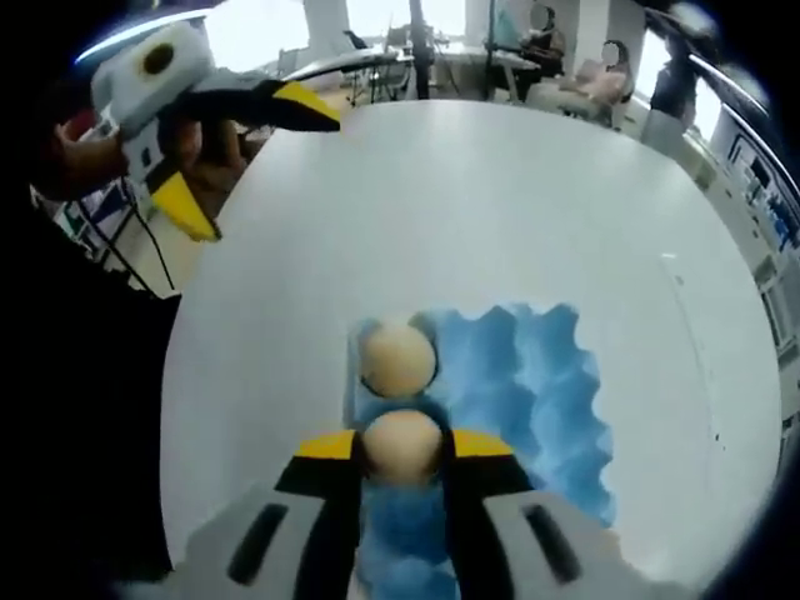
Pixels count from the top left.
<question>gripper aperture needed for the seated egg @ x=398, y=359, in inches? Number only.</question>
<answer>1.6</answer>
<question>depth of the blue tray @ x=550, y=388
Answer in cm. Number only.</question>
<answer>13.2</answer>
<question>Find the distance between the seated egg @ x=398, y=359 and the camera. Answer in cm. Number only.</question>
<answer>12.4</answer>
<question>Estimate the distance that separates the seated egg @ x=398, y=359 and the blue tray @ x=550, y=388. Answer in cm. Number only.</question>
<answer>9.2</answer>
